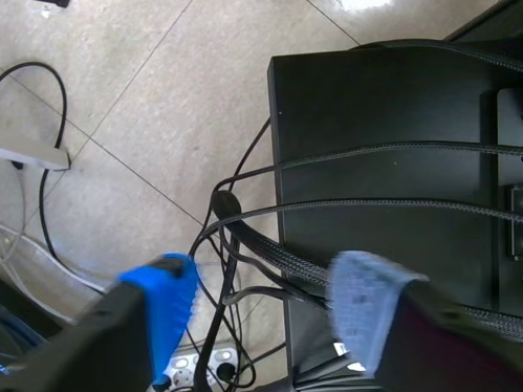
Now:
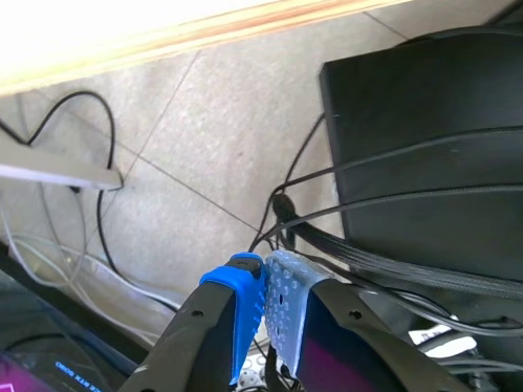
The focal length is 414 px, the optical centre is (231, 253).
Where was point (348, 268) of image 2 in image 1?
[279, 273]
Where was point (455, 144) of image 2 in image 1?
[395, 156]
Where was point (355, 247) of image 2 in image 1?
[287, 252]
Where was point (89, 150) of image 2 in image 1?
[37, 125]
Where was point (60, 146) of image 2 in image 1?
[5, 117]
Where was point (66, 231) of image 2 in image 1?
[4, 208]
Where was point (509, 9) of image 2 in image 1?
[460, 32]
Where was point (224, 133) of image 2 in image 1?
[182, 125]
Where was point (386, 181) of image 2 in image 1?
[323, 186]
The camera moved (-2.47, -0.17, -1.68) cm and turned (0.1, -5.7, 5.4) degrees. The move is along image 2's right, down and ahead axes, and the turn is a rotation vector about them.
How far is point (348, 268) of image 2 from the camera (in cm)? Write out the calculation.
Match in image 1: (279, 273)
Lens distortion: small
With the camera's turn undone = (279, 273) rotated by (-0.1, 5.7, -5.4) degrees = (323, 267)
Disparity in x = 323 - 348 = -25 px
Pixels from centre = 323 - 231 = 92 px
Depth = (focal length · move right - pixels from centre · move ahead) / disparity = (414 · (-2.47) - 92 · (-1.68)) / (-25) = (-1022.58 - (-154.56)) / (-25) = -868.02 / (-25) = 34.7 cm
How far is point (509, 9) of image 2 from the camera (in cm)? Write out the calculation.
Match in image 1: (460, 32)
Lens distortion: small
With the camera's turn undone = (460, 32) rotated by (-0.1, 5.7, -5.4) degrees = (493, -4)
Disparity in x = 493 - 509 = -16 px
Pixels from centre = 493 - 231 = 262 px
Depth = (focal length · move right - pixels from centre · move ahead) / disparity = (414 · (-2.47) - 262 · (-1.68)) / (-16) = (-1022.58 - (-440.16)) / (-16) = -582.42 / (-16) = 36.4 cm
